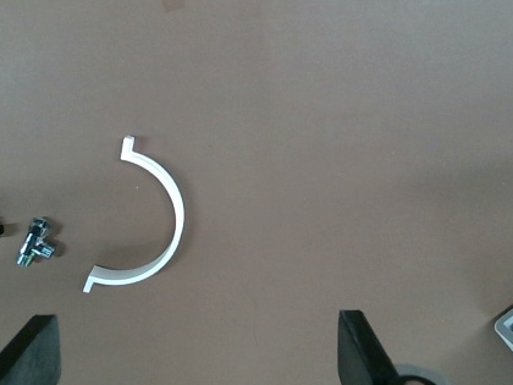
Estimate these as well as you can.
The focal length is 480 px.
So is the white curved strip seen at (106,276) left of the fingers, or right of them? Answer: left
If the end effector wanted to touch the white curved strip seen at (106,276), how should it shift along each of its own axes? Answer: 13.9 cm left, 13.0 cm down and 39.0 cm forward
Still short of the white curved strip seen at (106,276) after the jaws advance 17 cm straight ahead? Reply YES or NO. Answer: YES
